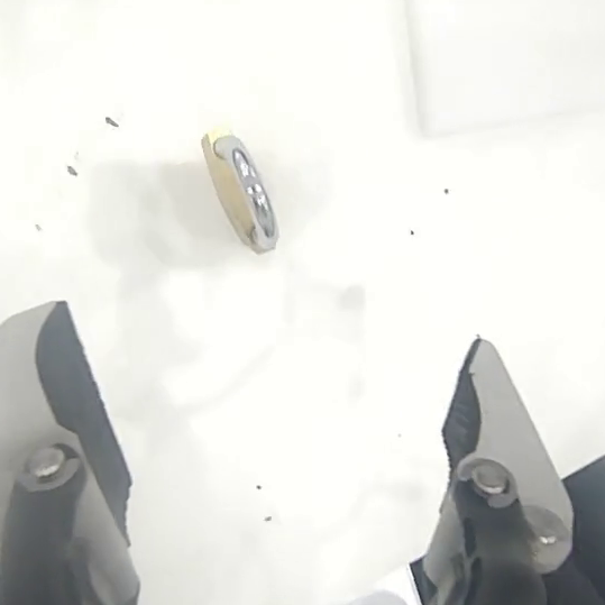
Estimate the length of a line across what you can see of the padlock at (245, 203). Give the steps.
Real span ~ 4.4 cm
Edges: (216, 132), (265, 251)
Span in the image = sqrt((265 - 216)**2 + (251 - 132)**2) = 129 px
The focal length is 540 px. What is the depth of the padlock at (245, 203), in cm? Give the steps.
Depth = focal length * real span / span in the image = 540 * 4.4 / 129 = 18.4 cm
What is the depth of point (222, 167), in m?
0.184
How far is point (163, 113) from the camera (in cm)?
20.2
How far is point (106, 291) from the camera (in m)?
0.217
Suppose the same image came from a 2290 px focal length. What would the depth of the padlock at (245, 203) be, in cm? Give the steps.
Depth = focal length * real span / span in the image = 2290 * 4.4 / 129 = 78.1 cm
